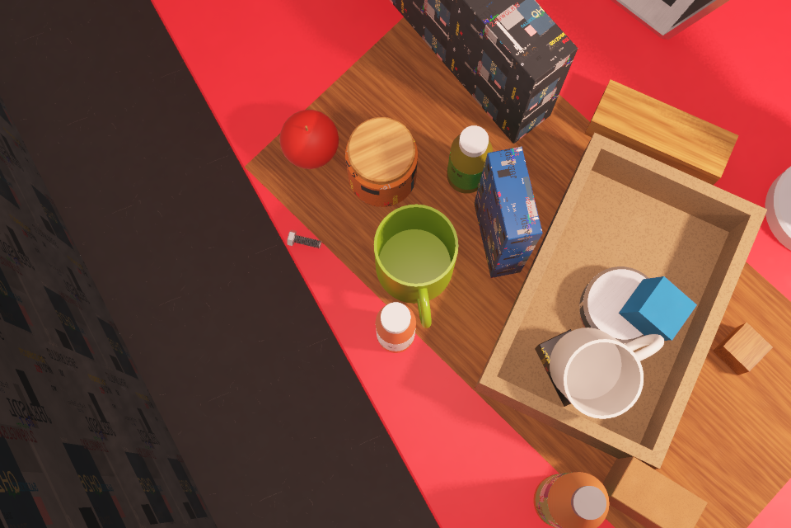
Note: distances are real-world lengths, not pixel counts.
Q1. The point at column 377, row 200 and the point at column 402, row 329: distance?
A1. Around 18.0 cm.

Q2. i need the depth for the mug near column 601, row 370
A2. 106.8 cm from the camera.

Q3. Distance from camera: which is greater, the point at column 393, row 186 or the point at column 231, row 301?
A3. My answer is the point at column 231, row 301.

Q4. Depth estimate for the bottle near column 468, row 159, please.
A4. Looks like 106.7 cm.

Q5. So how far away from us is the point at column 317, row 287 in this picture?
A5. Depth: 113.9 cm.

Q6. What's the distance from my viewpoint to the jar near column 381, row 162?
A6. Looks like 107.1 cm.

